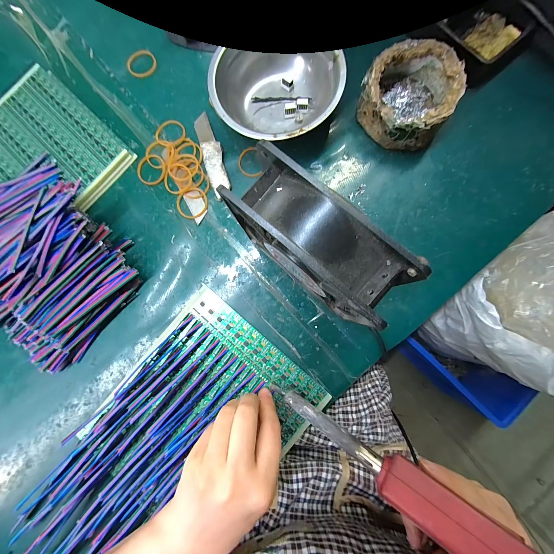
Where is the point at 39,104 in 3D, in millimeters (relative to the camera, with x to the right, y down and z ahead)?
(-274, -199, 277)

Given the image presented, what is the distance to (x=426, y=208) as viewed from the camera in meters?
0.242

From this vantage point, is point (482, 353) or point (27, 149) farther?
point (482, 353)

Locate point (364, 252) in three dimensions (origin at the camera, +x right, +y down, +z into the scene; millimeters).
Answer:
(48, -13, 130)

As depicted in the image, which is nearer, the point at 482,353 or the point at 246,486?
the point at 246,486

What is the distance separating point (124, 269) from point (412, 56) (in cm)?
34.2

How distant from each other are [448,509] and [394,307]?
0.142 metres

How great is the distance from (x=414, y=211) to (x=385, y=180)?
43 millimetres

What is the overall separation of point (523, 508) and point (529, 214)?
50.43 inches

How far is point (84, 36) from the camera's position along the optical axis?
0.294 metres

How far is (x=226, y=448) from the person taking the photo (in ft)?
0.557

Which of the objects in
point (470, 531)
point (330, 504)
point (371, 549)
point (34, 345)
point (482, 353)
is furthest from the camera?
point (482, 353)

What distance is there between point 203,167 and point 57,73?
223mm

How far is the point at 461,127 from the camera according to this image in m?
0.246

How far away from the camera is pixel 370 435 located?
313mm

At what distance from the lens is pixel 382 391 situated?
35.0 cm

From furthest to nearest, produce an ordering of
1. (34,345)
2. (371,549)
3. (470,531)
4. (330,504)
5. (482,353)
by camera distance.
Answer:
(482,353) > (330,504) > (34,345) > (371,549) > (470,531)

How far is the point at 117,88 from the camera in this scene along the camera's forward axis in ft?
0.924

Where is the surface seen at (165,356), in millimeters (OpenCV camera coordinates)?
(-111, 79, 241)

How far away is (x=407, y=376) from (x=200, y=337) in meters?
0.956

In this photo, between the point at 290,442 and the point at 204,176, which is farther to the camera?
the point at 204,176

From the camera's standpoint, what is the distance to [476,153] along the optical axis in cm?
24.5

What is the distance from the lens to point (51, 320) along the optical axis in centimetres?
22.7
